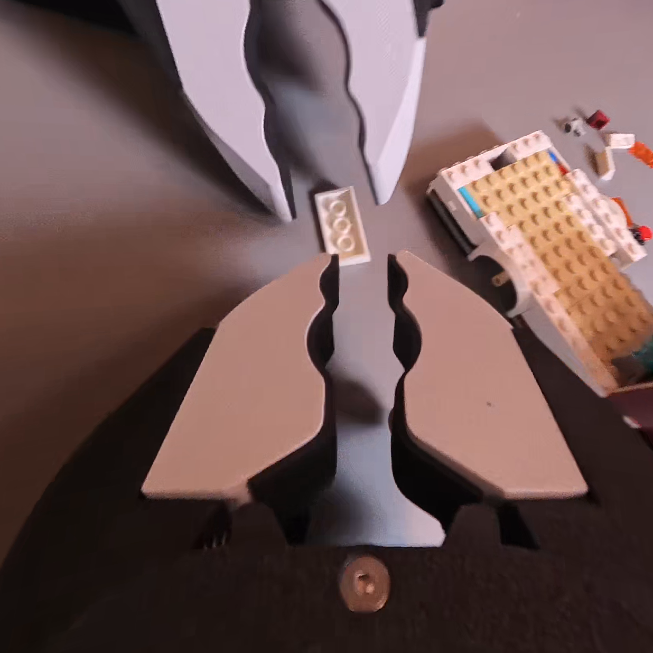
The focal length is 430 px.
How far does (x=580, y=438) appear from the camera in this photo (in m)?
0.069

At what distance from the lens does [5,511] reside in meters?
0.132

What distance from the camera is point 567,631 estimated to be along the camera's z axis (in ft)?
0.154

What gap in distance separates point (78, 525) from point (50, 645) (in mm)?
14

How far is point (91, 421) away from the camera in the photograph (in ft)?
0.463

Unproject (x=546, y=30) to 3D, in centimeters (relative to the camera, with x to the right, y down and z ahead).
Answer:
(13.8, -18.4, 23.4)

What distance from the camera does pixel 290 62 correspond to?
0.629 ft

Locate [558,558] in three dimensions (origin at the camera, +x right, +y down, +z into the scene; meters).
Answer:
(0.031, 0.030, 0.056)

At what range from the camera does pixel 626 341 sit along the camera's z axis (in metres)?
0.158

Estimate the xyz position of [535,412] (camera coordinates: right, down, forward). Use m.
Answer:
(0.038, 0.015, 0.074)

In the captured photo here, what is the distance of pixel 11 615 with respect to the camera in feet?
0.190

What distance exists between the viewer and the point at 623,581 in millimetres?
53

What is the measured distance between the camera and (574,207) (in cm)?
17.4
